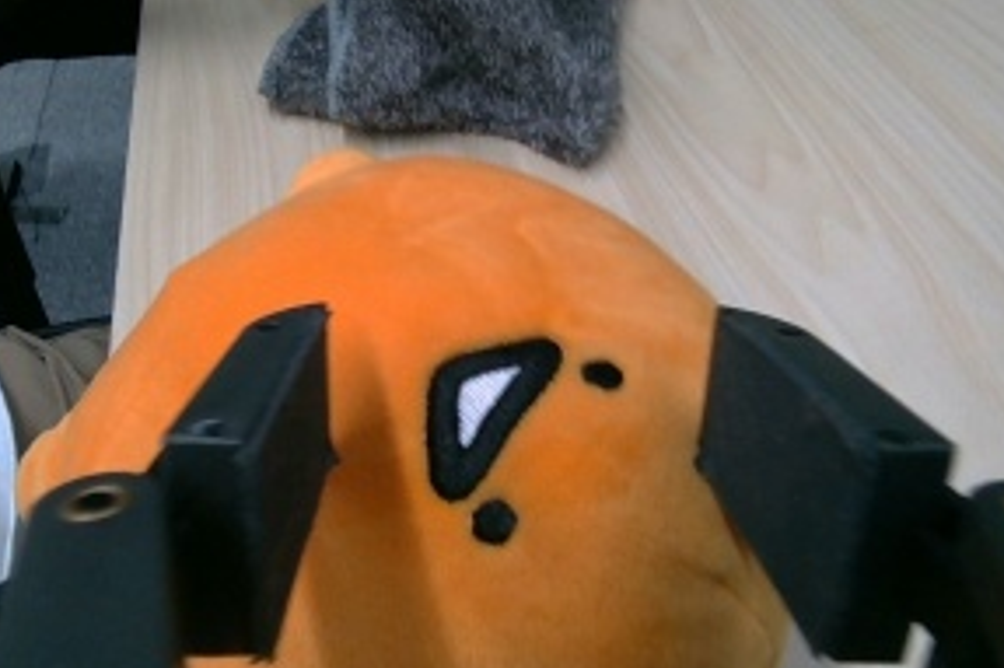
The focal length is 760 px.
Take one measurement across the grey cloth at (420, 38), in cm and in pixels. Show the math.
Physical size ≈ 14.3 cm
Edges: (282, 35), (615, 44)
Size in pixels = √((615 - 282)² + (44 - 35)²) = 333 px
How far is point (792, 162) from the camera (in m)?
0.283
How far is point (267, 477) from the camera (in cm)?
7.2
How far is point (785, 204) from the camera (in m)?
0.270
